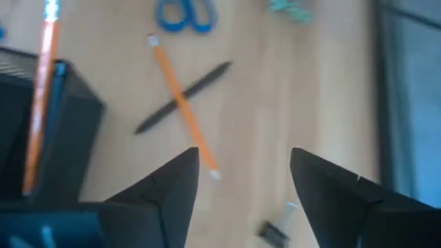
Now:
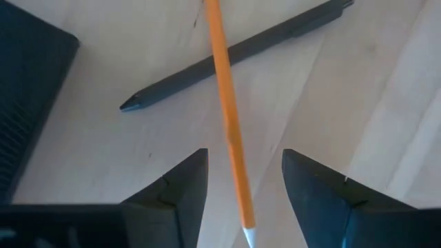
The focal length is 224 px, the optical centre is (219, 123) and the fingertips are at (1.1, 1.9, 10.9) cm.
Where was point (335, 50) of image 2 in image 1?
[232, 85]
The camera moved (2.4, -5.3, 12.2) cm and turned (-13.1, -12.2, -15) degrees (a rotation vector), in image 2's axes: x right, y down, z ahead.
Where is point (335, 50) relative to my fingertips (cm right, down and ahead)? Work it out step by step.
Match in image 1: (232, 85)
Lens distortion: small
Without the rotation = (232, 85) rotated by (13.1, 12.2, 15) degrees = (301, 39)
Disparity in x = 301 - 335 = -34 px
Pixels from centre = 301 - 219 = 82 px
Depth = (focal length * move right - pixels from centre * move ahead) / disparity = (224 * 2.4 - 82 * 12.2) / (-34) = (537.6 - 1000.4) / (-34) = -462.8 / (-34) = 13.6 cm
Right of the camera = (x - centre x) * depth / focal length = (335 - 219) * 13.6 / 224 = 7.0 cm
Down from the camera = (y - centre y) * depth / focal length = (50 - 123) * 13.6 / 224 = -4.4 cm
Offset = (right, down, depth) - fingertips = (7.0, -4.4, 13.6) - (1.1, 1.9, 10.9) = (5.9, -6.3, 2.7) cm
Between the fingers? no
